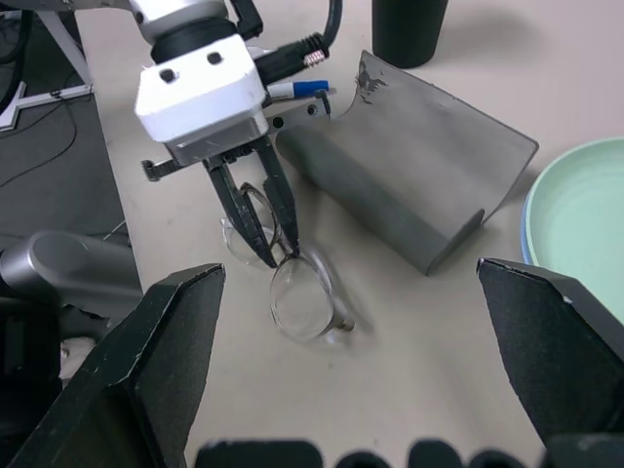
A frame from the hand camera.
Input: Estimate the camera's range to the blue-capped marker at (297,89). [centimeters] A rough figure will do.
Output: about 34 cm
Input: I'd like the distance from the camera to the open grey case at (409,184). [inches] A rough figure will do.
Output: about 11 in
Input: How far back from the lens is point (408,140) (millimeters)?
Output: about 292 mm
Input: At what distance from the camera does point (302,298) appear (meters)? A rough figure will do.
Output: about 0.25 m
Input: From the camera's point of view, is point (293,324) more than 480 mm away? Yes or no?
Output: no
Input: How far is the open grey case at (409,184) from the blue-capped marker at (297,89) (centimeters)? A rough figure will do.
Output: about 14 cm
